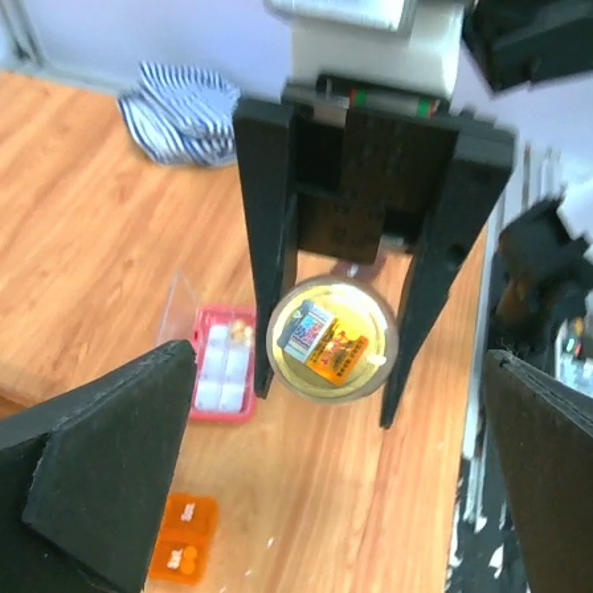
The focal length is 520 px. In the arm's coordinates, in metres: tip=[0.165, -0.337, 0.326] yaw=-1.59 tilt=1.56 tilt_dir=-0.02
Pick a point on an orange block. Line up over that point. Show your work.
Orange block: pixel (189, 518)
Where the gripper would land: (325, 391)
Error right in the image ~ -0.088 m
Error up in the image ~ 0.030 m (as if seen from straight overhead; perspective puts the point's pixel below the landing spot)
Image right, in the arm's axes = (cos(yaw), sin(yaw)) = (cos(-1.59), sin(-1.59)) = (-0.019, -1.000)
Image up, in the arm's axes = (-sin(yaw), cos(yaw)) = (1.000, -0.019)
Move = error right * image right + error up * image up = -0.088 * (-0.019, -1.000) + 0.030 * (1.000, -0.019) = (0.032, 0.087) m
New position = tip + move = (0.165, -0.337) + (0.032, 0.087) = (0.197, -0.250) m
Distance to move = sqrt(0.032**2 + 0.087**2) = 0.093 m
Lined up already (within 0.02 m)? 0.093 >= 0.02, so no
